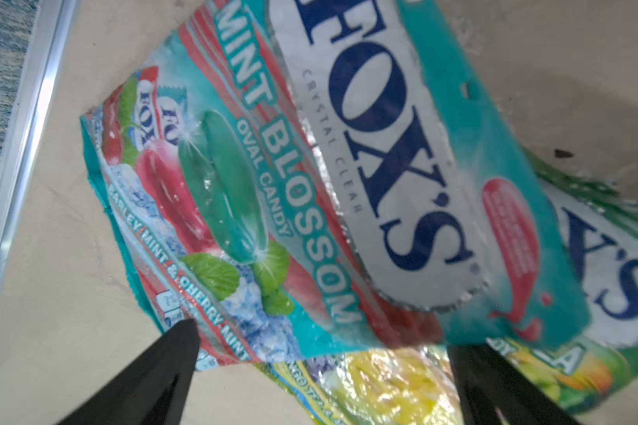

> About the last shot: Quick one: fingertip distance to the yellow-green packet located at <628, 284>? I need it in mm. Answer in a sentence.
The distance separating the yellow-green packet located at <628, 284> from the fingertips is 101 mm.
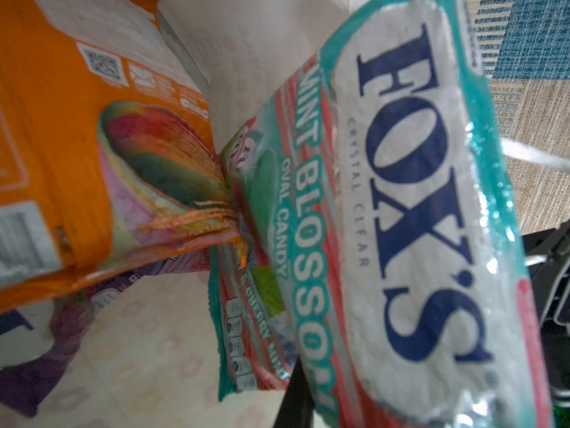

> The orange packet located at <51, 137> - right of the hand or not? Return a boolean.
False
